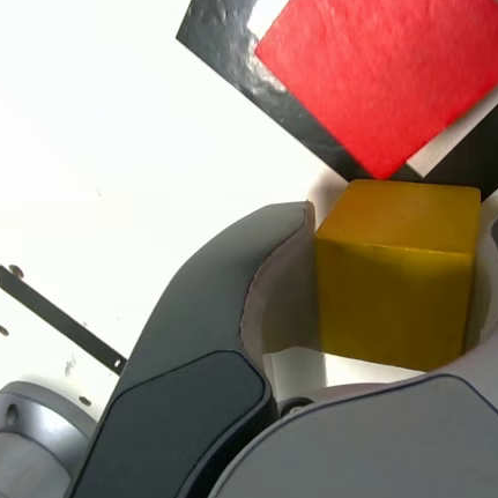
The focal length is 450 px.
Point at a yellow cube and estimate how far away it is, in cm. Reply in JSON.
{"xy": [398, 273], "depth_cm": 10.8}
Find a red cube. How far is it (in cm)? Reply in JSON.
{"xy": [393, 54], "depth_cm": 8.7}
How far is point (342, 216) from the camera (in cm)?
12.0
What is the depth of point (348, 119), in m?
0.10
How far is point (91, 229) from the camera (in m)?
0.20
